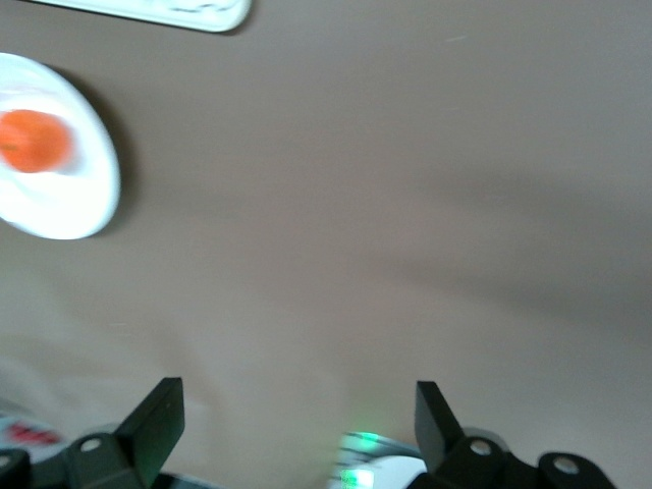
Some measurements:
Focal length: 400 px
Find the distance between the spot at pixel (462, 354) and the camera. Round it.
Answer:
about 0.52 m
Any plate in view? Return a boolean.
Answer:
true
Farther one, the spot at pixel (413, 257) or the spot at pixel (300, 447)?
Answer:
the spot at pixel (300, 447)
